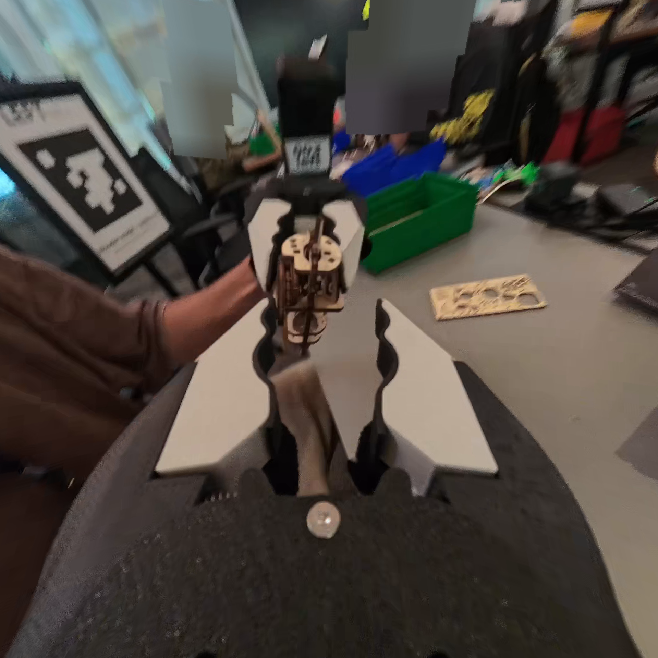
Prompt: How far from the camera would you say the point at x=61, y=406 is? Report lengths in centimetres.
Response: 29.3 cm

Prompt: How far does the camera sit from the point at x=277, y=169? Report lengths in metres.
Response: 1.881 m

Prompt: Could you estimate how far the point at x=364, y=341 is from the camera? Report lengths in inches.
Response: 20.0 in

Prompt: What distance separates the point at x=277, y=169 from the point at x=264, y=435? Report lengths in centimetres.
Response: 215.3 cm

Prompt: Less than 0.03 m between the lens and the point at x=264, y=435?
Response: no

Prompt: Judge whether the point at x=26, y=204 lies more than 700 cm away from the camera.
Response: no

